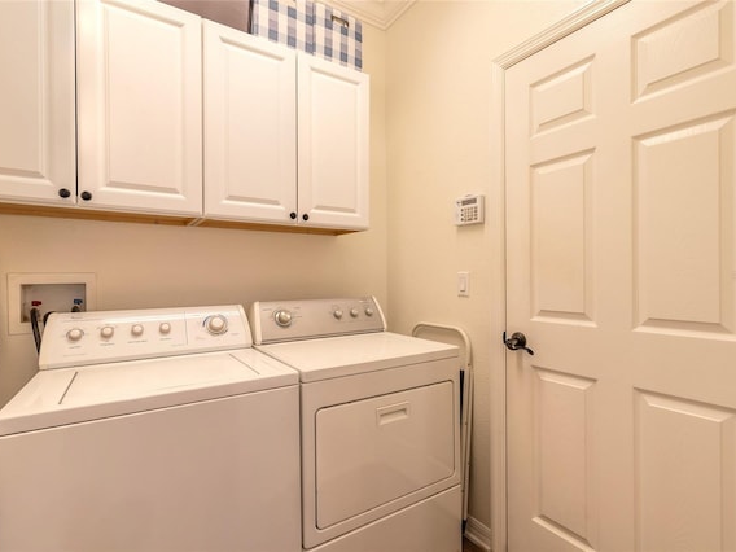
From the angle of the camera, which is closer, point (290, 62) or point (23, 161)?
point (23, 161)

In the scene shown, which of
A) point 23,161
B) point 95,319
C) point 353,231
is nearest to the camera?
point 23,161

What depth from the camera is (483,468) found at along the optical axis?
70.6 inches

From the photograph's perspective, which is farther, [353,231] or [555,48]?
[353,231]

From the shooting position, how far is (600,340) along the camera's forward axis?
4.45ft

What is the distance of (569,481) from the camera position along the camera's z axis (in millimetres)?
1457

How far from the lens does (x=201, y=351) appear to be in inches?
59.4

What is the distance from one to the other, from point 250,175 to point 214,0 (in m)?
0.70

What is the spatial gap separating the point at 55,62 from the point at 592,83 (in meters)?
1.77

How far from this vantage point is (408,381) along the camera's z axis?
1450 millimetres

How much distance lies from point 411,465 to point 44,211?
5.39ft

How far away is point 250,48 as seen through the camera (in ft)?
5.18

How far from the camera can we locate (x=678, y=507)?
1.18 meters

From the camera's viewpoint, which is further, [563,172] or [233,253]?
[233,253]

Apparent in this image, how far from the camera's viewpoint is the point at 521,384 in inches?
63.8

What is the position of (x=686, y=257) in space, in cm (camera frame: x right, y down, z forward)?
(93, -5, 116)

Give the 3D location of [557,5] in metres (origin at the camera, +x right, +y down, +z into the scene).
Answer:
(0.71, -1.01, 1.47)

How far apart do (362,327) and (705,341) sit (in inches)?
51.1

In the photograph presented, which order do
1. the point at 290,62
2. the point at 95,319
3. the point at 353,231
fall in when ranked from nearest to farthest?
the point at 95,319
the point at 290,62
the point at 353,231

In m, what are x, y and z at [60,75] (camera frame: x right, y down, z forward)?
(-0.98, -0.63, 1.23)

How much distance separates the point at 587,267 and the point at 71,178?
69.3 inches

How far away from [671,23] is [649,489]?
1424mm

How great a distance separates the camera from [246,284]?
1.95 meters
